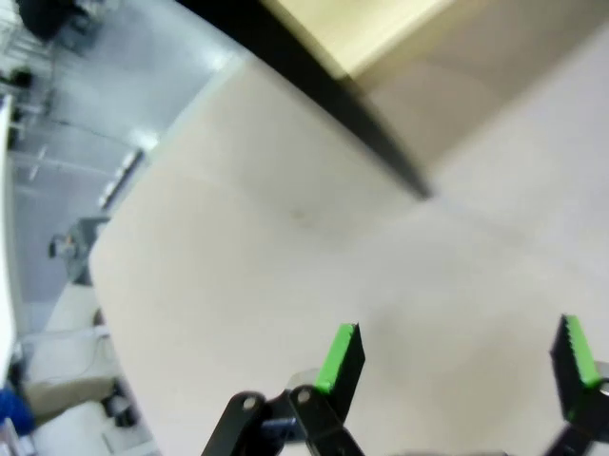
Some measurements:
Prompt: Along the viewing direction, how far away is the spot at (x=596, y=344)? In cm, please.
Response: Its depth is about 17.8 centimeters.

